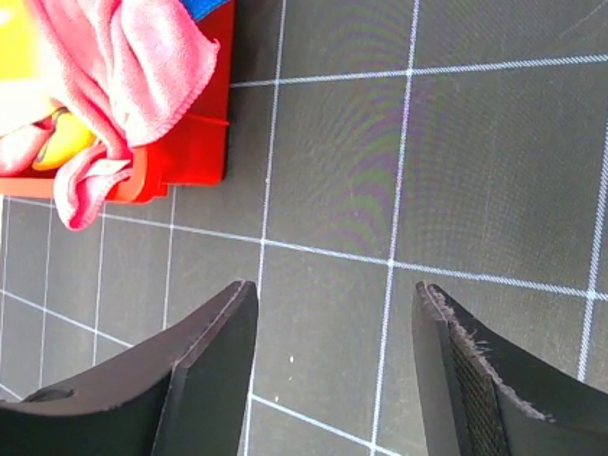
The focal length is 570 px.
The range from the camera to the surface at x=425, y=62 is 30.7cm.
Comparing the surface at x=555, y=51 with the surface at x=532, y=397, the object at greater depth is the surface at x=555, y=51.
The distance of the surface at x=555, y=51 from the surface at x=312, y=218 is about 17.1cm.
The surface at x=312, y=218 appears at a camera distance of 36.1cm.
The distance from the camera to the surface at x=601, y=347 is 24.5cm.
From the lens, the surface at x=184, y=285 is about 44.6cm away.
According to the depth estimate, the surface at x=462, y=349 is 9.5cm from the camera.
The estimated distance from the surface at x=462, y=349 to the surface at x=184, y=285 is 37.2cm.
